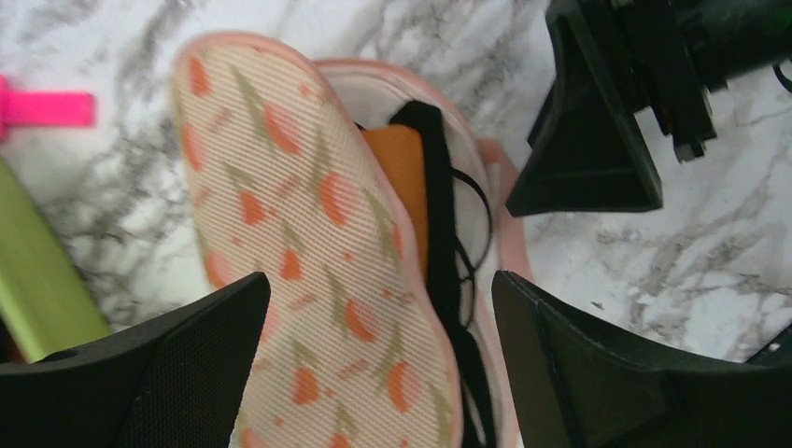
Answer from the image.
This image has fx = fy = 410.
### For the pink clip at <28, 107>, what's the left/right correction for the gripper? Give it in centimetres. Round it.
Left by 28 cm.

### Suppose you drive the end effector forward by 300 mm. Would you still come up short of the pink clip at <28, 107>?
No.

